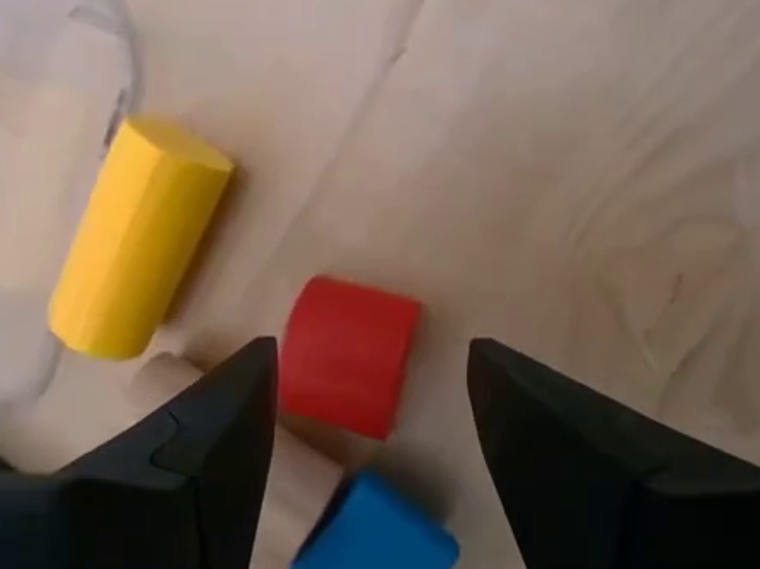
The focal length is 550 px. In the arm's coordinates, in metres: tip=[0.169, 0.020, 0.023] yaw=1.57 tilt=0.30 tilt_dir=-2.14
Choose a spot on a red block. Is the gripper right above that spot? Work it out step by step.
Red block: pixel (350, 355)
Going straight down, the gripper lands at: (384, 343)
Error right in the image ≈ -0.008 m
Error up in the image ≈ -0.003 m
Image right, in the arm's axes = (cos(yaw), sin(yaw)) = (cos(1.57), sin(1.57)) = (0.001, 1.000)
Image up, in the arm's axes = (-sin(yaw), cos(yaw)) = (-1.000, 0.001)
Move = error right × image right + error up × image up = -0.008 × (0.001, 1.000) + (-0.003) × (-1.000, 0.001) = (0.003, -0.008) m
Target = tip + move = (0.169, 0.020) + (0.003, -0.008) = (0.172, 0.012) m
Distance to move = √(0.003² + (-0.008)²) = 0.009 m
Lined up (within 0.02 m)? 0.009 < 0.02, so yes
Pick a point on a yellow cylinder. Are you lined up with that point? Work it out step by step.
Yellow cylinder: pixel (138, 235)
Going straight down, the gripper lands at: (384, 343)
Error right in the image ≈ -0.058 m
Error up in the image ≈ 0.024 m
Image right, in the arm's axes = (cos(yaw), sin(yaw)) = (cos(1.57), sin(1.57)) = (0.001, 1.000)
Image up, in the arm's axes = (-sin(yaw), cos(yaw)) = (-1.000, 0.001)
Move = error right × image right + error up × image up = -0.058 × (0.001, 1.000) + 0.024 × (-1.000, 0.001) = (-0.024, -0.058) m
Target = tip + move = (0.169, 0.020) + (-0.024, -0.058) = (0.145, -0.038) m
Distance to move = √((-0.024)² + (-0.058)²) = 0.063 m
Lined up (within 0.02 m)? 0.063 ≥ 0.02, so no
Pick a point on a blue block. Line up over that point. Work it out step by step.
Blue block: pixel (370, 534)
Going straight down, the gripper lands at: (384, 343)
Error right in the image ≈ -0.002 m
Error up in the image ≈ -0.049 m
Image right, in the arm's axes = (cos(yaw), sin(yaw)) = (cos(1.57), sin(1.57)) = (0.001, 1.000)
Image up, in the arm's axes = (-sin(yaw), cos(yaw)) = (-1.000, 0.001)
Move = error right × image right + error up × image up = -0.002 × (0.001, 1.000) + (-0.049) × (-1.000, 0.001) = (0.049, -0.002) m
Target = tip + move = (0.169, 0.020) + (0.049, -0.002) = (0.218, 0.018) m
Distance to move = √(0.049² + (-0.002)²) = 0.049 m
Already lined up (within 0.02 m)? 0.049 ≥ 0.02, so no
